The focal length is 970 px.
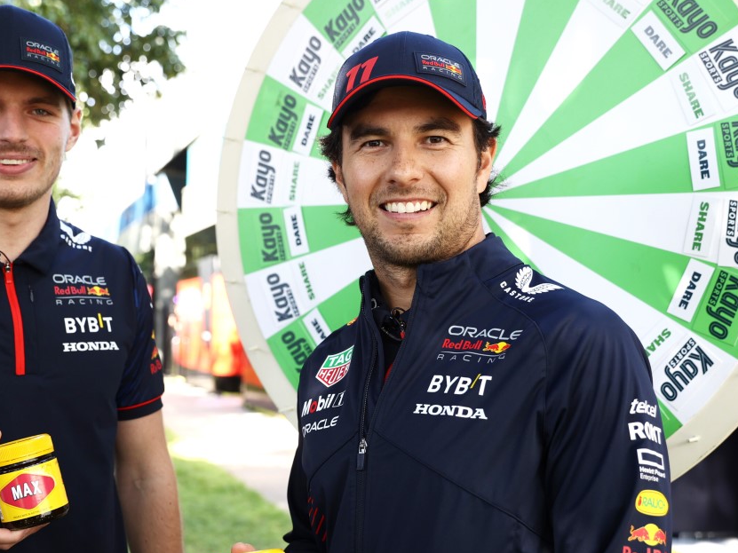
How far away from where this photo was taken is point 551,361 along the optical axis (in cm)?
159

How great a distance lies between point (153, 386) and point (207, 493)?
688cm

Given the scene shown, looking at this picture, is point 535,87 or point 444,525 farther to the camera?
point 535,87

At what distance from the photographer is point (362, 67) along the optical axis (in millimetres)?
1886

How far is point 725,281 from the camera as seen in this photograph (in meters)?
2.23

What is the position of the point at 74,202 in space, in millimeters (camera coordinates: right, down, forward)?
(-9006, -2252, 29415)

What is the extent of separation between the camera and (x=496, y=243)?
1809 millimetres

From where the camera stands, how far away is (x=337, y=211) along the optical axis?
2.69 meters

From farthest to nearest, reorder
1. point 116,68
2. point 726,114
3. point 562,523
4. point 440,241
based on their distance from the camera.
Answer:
point 116,68 > point 726,114 > point 440,241 > point 562,523

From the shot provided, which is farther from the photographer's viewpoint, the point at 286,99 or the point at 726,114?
the point at 286,99

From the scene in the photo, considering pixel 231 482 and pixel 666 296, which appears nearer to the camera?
pixel 666 296

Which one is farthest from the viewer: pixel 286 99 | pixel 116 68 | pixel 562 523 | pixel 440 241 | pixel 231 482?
pixel 116 68

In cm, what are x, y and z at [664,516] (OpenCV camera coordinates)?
(45, 37, 151)

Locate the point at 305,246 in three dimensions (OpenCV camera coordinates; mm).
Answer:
(-178, -84, 2736)

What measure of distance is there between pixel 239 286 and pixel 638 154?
3.66ft

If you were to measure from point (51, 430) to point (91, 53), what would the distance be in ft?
29.7

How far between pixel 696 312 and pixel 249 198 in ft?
4.00

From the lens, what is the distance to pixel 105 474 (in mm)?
2142

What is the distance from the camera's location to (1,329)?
205cm

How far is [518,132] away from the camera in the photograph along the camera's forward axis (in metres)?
2.51

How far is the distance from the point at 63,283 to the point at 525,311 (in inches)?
43.1

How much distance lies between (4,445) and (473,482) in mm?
852

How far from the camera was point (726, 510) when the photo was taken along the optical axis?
25.7ft
